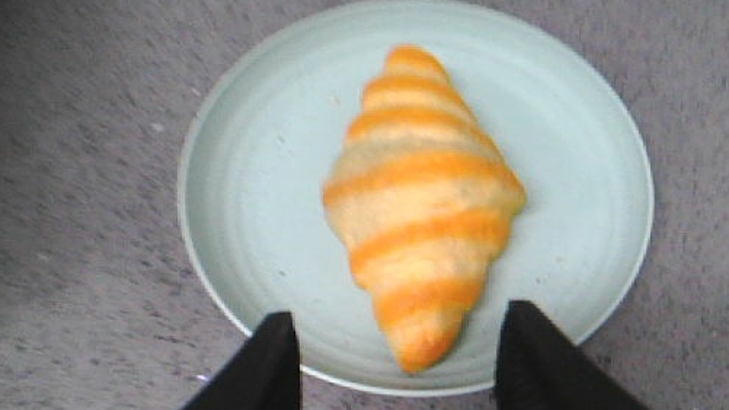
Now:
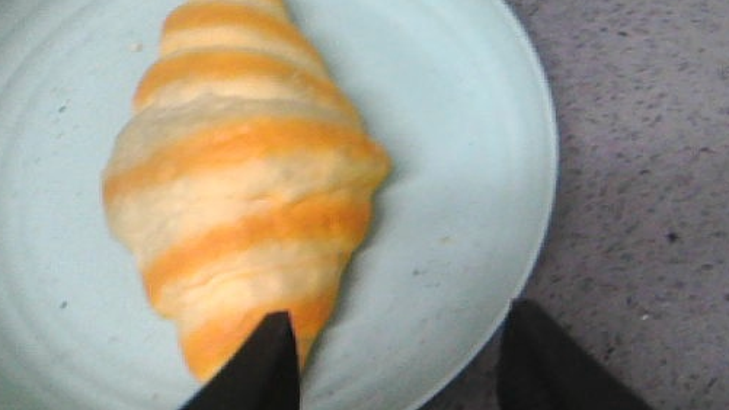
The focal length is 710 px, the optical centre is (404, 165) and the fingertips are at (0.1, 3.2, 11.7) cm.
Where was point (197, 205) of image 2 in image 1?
[400, 206]
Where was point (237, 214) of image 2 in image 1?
[428, 215]
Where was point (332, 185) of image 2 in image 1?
[491, 204]
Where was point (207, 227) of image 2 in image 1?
[406, 222]
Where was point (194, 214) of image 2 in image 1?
[398, 212]
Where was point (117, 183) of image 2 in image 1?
[341, 188]
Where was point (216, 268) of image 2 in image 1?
[409, 251]
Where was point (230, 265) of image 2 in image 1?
[420, 250]
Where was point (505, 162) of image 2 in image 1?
[609, 208]
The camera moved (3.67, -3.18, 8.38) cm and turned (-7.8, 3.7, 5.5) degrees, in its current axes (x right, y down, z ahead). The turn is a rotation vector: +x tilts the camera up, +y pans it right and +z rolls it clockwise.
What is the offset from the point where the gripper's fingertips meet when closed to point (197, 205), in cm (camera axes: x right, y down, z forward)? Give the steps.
In image 1: (400, 206)
Lens distortion: small
With the camera's turn undone = (400, 206) rotated by (7.8, -3.7, -5.5) degrees = (353, 112)
Parallax in x = 353 - 197 = 156 px
Pixels from centre = 353 - 404 = -51 px
Depth = (focal length · move right - pixels from centre · move ahead) / parallax = (710 · 3.67 - (-51) · 8.38) / 156 = (2605.7 - (-427.38)) / 156 = 3033.08 / 156 = 19.4 cm
Right of the camera = (x - centre x) · depth / focal length = (197 - 404) · 19.4 / 710 = -5.7 cm
Down from the camera = (y - centre y) · depth / focal length = (205 - 165) · 19.4 / 710 = 1.1 cm
From the fingertips = (right, down, depth) - fingertips = (-5.7, 1.1, 19.4) - (0.1, 3.2, 11.7) = (-5.8, -2.1, 7.7) cm
If I closed now, would that point be between the fingertips? no
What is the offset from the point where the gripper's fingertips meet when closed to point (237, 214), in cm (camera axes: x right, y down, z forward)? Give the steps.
In image 1: (428, 215)
Lens distortion: small
With the camera's turn undone = (428, 215) rotated by (7.8, -3.7, -5.5) degrees = (382, 118)
Parallax in x = 382 - 237 = 145 px
Pixels from centre = 382 - 404 = -22 px
Depth = (focal length · move right - pixels from centre · move ahead) / parallax = (710 · 3.67 - (-22) · 8.38) / 145 = (2605.7 - (-184.36)) / 145 = 2790.06 / 145 = 19.2 cm
Right of the camera = (x - centre x) · depth / focal length = (237 - 404) · 19.2 / 710 = -4.5 cm
Down from the camera = (y - centre y) · depth / focal length = (214 - 165) · 19.2 / 710 = 1.3 cm
From the fingertips = (right, down, depth) - fingertips = (-4.5, 1.3, 19.2) - (0.1, 3.2, 11.7) = (-4.6, -1.9, 7.5) cm
If I closed now, would that point be between the fingertips? no
